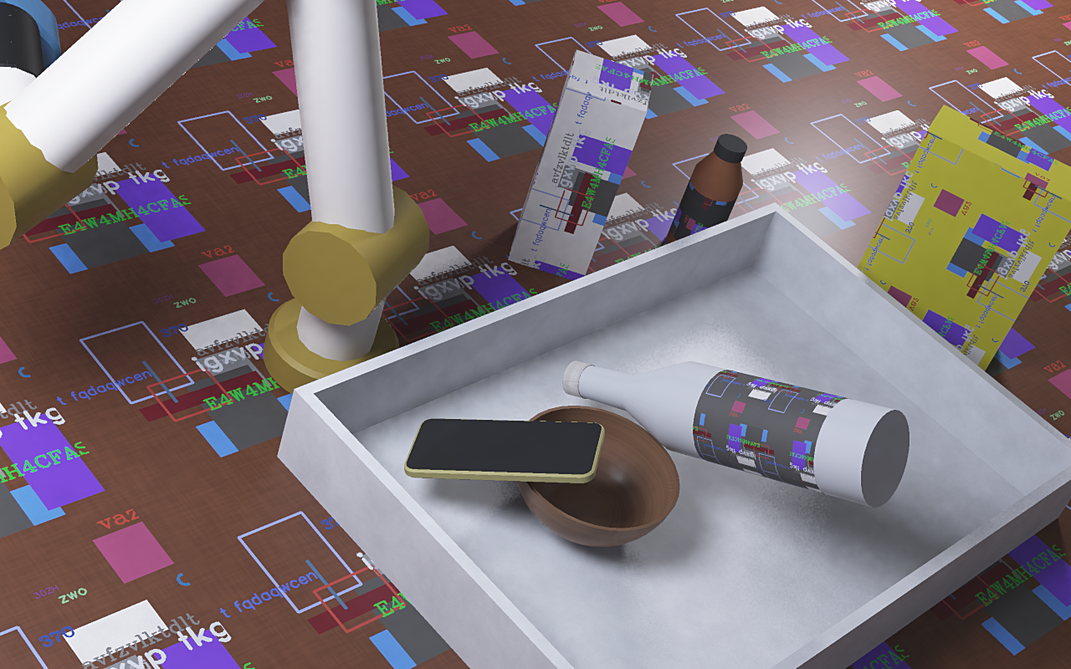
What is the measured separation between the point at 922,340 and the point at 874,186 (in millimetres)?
363

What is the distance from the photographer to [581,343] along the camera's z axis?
154.7cm

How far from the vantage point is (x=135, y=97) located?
3.836ft

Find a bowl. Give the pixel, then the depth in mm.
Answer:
[616,489], 1402 mm

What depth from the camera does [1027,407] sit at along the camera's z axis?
153.7 cm

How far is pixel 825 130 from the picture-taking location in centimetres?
196.9

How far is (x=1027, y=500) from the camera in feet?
4.711

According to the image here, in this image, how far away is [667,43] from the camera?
6.635 feet

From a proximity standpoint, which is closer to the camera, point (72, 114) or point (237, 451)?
point (72, 114)

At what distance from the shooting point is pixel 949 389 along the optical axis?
1.583m

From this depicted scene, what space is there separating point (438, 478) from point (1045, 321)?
30.11 inches

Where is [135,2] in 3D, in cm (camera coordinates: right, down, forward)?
(-27.6, -22.9, 116.3)

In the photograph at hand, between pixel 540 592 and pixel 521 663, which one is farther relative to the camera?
pixel 540 592

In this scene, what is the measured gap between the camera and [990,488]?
61.05 inches

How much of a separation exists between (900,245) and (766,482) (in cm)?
32.8

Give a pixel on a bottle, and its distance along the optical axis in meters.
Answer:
[710,189], 1.642 meters

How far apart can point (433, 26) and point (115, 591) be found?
902 mm

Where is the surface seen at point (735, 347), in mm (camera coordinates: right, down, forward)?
(190, 12, 1605)

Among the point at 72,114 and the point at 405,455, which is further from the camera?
the point at 405,455
